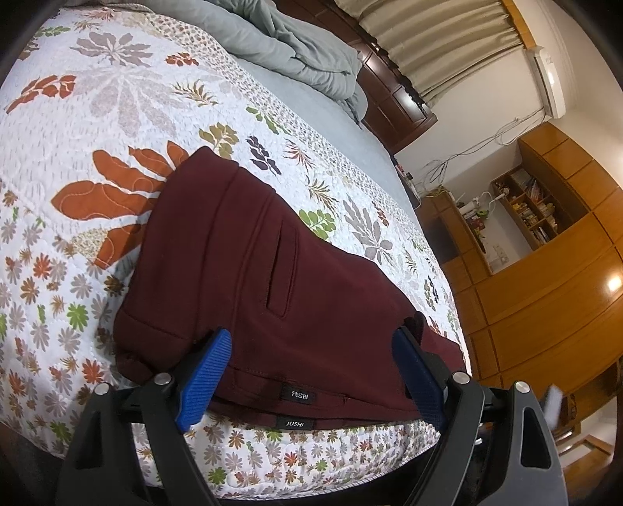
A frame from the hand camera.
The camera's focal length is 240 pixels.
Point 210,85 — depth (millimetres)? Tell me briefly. Point 210,85 lies at roughly 299 mm from the camera.
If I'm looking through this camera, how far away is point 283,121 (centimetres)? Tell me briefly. Relative to the camera, point 283,121 sits at a depth of 49.1 cm.
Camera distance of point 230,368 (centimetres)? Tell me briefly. Point 230,368 is at a depth of 11.7 cm.
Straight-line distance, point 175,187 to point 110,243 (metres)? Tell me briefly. Point 110,243 lies at a distance from point 175,187 of about 0.057 m.
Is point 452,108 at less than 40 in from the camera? no
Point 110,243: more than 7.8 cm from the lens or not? yes
